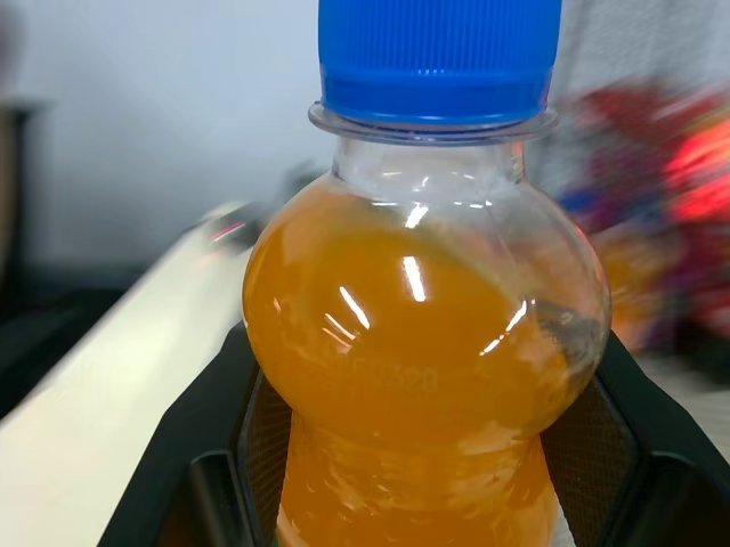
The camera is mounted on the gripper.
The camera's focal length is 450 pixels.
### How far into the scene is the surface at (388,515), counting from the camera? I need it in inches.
Depth: 3.0 in.

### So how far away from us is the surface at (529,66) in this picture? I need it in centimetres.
5.6 cm or so.

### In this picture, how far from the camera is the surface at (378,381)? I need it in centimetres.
Maybe 6.1 cm.

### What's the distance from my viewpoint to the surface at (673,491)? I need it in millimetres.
That's 58 mm.

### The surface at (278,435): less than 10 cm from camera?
Yes

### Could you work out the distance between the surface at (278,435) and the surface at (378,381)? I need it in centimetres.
Estimated: 2.3 cm.

